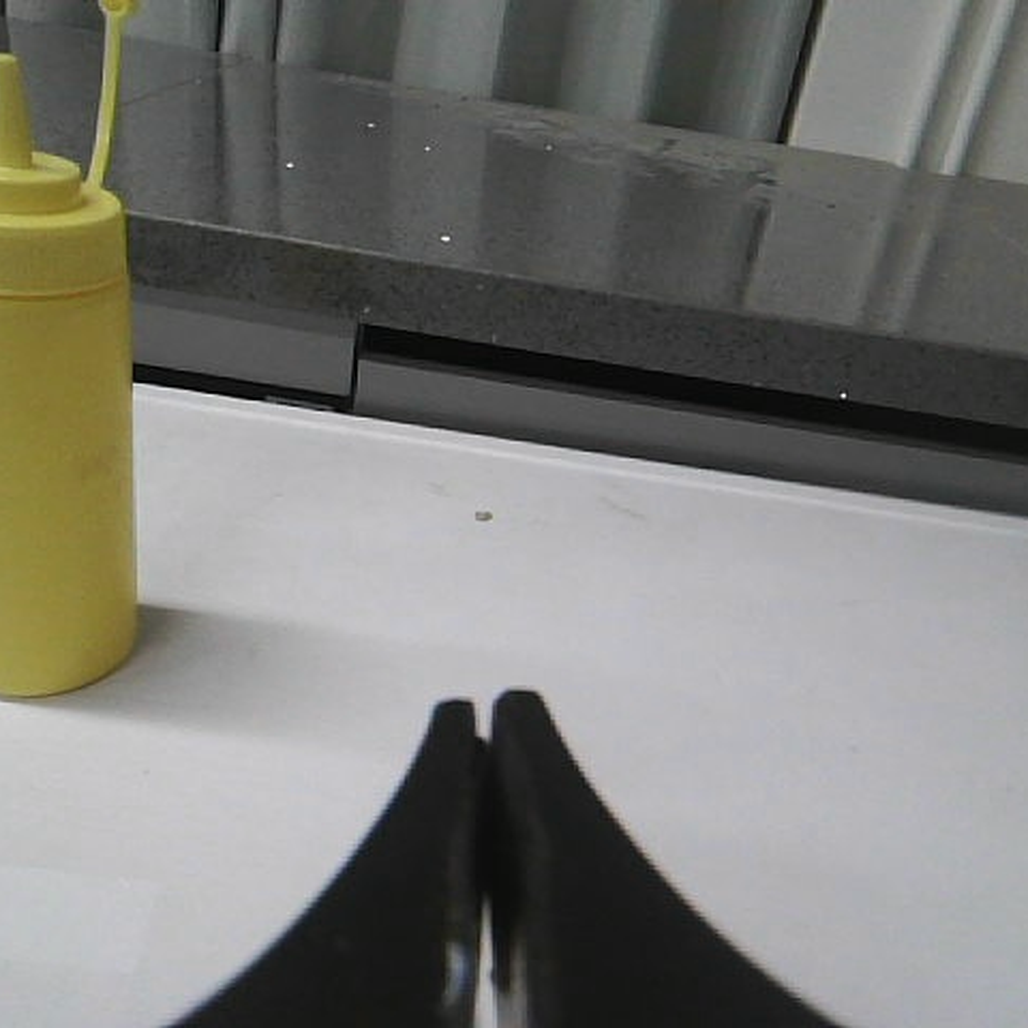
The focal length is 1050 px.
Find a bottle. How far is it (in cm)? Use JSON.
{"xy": [9, 245], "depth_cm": 28.7}
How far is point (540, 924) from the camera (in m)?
0.073
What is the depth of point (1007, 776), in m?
0.396
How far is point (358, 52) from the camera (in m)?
1.109
